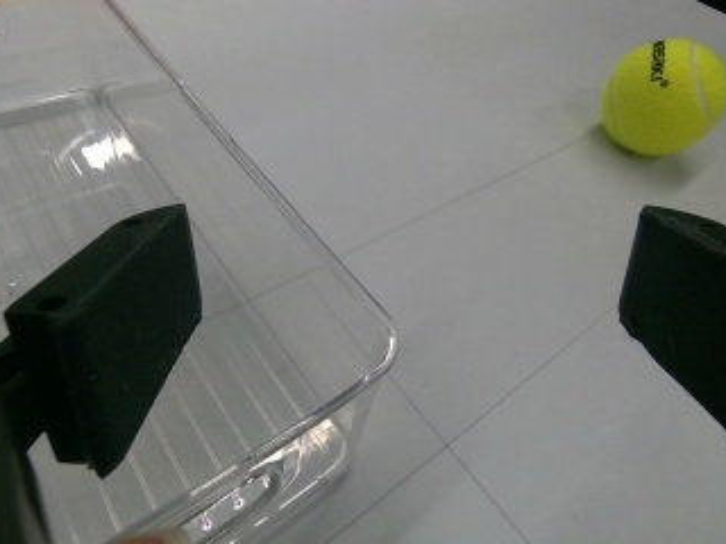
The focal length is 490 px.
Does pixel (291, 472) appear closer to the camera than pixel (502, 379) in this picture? yes
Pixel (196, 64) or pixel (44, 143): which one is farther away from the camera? pixel (196, 64)
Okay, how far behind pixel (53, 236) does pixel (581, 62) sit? 17.9 cm
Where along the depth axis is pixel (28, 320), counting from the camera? 6.3 cm
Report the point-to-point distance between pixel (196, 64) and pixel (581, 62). 29.1 cm
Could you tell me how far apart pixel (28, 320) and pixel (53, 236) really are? 16.7 cm
